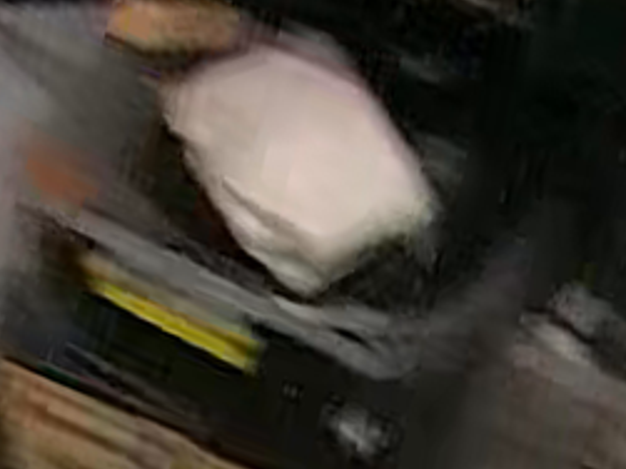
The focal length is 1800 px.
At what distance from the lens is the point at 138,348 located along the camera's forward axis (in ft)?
5.209

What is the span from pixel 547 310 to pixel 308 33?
38.7 centimetres

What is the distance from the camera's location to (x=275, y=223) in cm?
145.9

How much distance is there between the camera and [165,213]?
1.476m

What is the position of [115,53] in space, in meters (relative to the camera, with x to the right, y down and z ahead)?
(-0.155, -0.142, 1.418)

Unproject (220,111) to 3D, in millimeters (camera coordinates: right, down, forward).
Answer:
(-77, -103, 1501)

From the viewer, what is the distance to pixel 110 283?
148.8 cm

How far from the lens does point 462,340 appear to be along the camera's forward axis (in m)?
1.511

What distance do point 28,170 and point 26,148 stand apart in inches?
0.91

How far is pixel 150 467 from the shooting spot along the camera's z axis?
1704mm

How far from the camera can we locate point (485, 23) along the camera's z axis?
1190 mm

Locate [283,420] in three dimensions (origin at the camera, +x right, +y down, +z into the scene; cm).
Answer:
(-2.6, 16.3, 157.4)

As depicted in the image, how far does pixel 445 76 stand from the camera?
51.48 inches

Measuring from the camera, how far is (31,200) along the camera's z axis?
60.38 inches

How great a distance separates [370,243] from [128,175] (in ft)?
0.682

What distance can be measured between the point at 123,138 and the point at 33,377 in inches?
13.35
